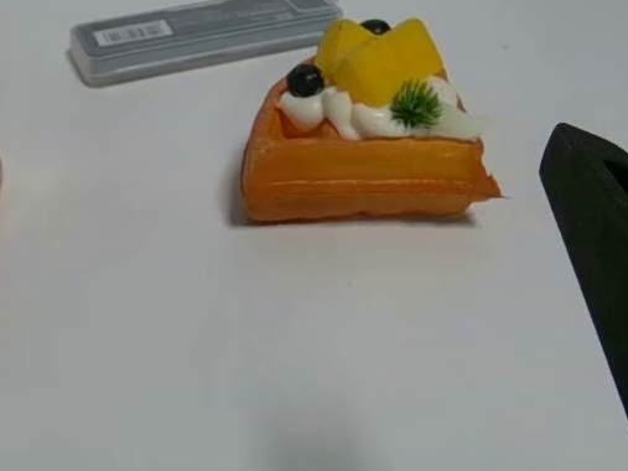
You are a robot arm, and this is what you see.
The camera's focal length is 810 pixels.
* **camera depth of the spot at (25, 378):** 23.5cm
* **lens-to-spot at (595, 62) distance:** 41.0cm
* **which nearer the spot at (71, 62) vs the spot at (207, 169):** the spot at (207, 169)
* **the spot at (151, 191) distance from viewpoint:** 30.6cm
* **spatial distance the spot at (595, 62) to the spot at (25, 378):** 30.7cm
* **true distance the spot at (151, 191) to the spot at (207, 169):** 2.6cm
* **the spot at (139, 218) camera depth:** 29.5cm
